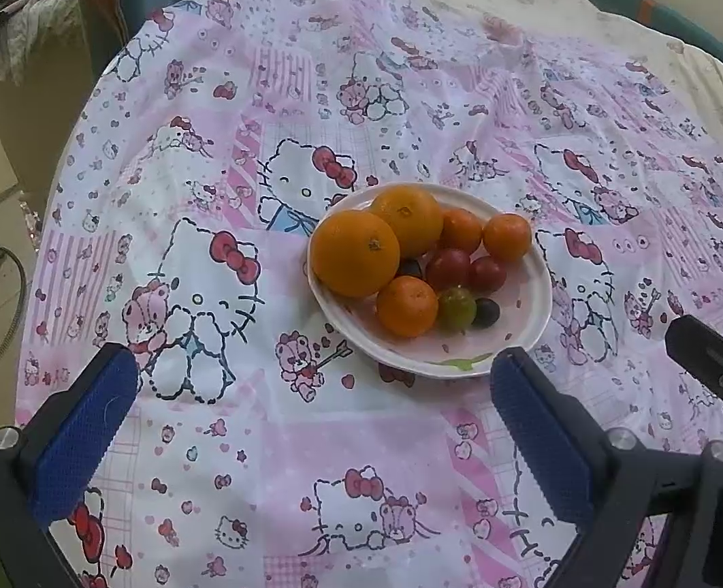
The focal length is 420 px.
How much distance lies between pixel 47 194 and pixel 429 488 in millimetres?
981

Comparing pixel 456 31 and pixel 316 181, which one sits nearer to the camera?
pixel 316 181

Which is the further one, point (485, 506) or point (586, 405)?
point (586, 405)

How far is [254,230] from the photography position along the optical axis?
1.057 feet

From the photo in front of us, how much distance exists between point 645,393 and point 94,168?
52.9cm

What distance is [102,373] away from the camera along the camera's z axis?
3.44 inches

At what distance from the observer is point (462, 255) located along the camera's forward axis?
0.330 m

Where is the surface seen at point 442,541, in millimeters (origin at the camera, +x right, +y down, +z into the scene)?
(52, 149, 217)

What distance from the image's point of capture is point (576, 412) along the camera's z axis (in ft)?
0.272

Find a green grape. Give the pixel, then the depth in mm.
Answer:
(457, 308), 305 mm

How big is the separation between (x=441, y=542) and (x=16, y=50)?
0.848 meters

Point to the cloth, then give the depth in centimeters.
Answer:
(242,446), 22.7 centimeters

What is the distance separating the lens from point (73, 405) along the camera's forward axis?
0.074 m

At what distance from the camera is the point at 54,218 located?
11.29 inches

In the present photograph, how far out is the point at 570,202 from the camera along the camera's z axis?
0.422 m

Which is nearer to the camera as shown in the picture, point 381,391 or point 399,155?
point 381,391

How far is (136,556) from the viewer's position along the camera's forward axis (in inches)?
6.64

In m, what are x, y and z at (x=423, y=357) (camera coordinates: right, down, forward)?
(0.044, 0.045, 0.292)

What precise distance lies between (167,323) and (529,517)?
10.48 inches

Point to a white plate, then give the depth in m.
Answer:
[453, 364], 0.280 m
